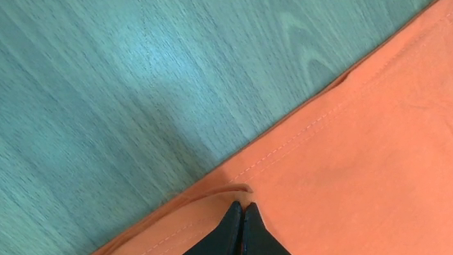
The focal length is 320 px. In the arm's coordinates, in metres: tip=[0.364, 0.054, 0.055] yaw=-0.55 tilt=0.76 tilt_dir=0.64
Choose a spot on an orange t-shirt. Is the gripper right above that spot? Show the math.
Orange t-shirt: pixel (391, 170)
Spot straight below the gripper: (224, 191)
Gap right in the image: about 0.117 m
Gap up in the image: about 0.004 m
Image right, in the arm's axes = (cos(yaw), sin(yaw)) = (cos(-0.55), sin(-0.55)) = (0.853, -0.523)
Image up, in the arm's axes = (-sin(yaw), cos(yaw)) = (0.523, 0.853)
Move = gap right * image right + gap up * image up = 0.117 * (0.853, -0.523) + 0.004 * (0.523, 0.853) = (0.102, -0.058) m
Goal = tip + move = (0.364, 0.054) + (0.102, -0.058) = (0.466, -0.004) m
Length of the move = sqrt(0.102^2 + (-0.058)^2) = 0.117 m
Lined up (within 0.02 m)? 0.117 >= 0.02, so no
